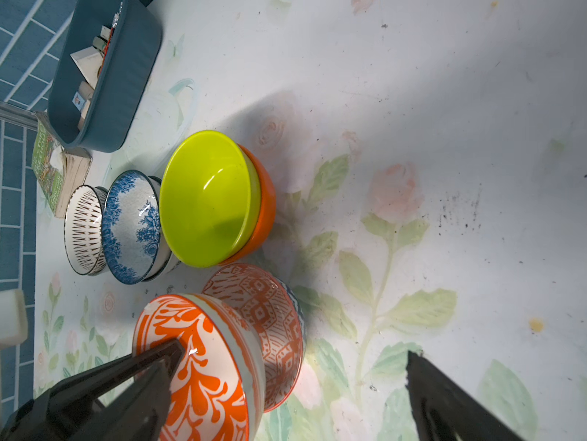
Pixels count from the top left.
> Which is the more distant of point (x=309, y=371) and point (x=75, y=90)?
My answer is point (x=75, y=90).
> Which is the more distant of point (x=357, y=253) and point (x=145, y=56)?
My answer is point (x=145, y=56).
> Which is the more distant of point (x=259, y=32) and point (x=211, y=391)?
My answer is point (x=259, y=32).
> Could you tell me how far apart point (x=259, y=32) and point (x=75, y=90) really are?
About 37.7 centimeters.
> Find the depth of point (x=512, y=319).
I'd say 18.0 centimeters.
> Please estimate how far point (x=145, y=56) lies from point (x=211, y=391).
I get 44.8 centimeters.
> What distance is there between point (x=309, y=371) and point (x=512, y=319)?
They're about 16.9 centimeters apart.
